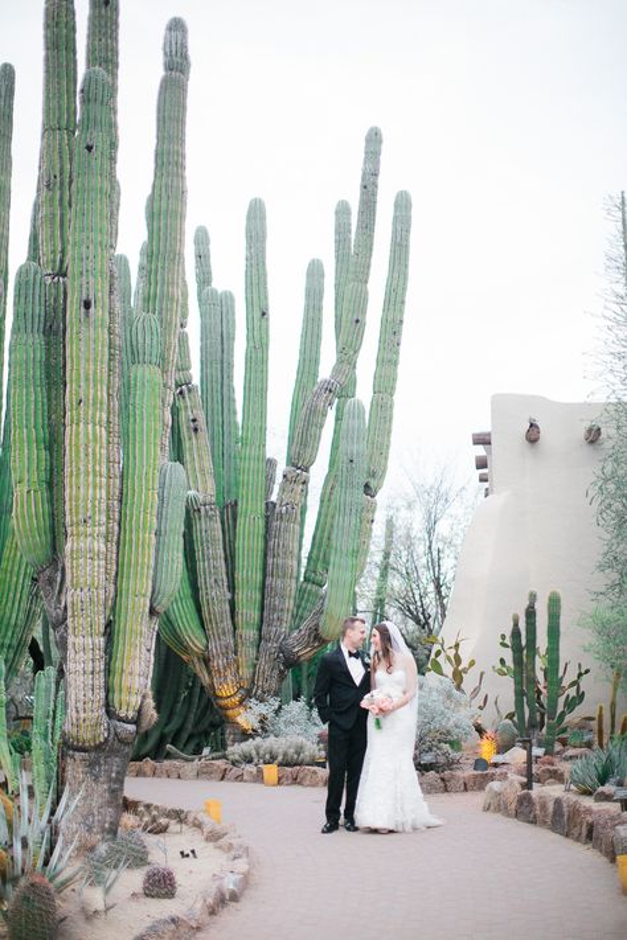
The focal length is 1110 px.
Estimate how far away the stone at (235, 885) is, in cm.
556.6
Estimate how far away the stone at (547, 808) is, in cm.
772.9
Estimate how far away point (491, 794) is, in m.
8.578
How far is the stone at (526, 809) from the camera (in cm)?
799.2
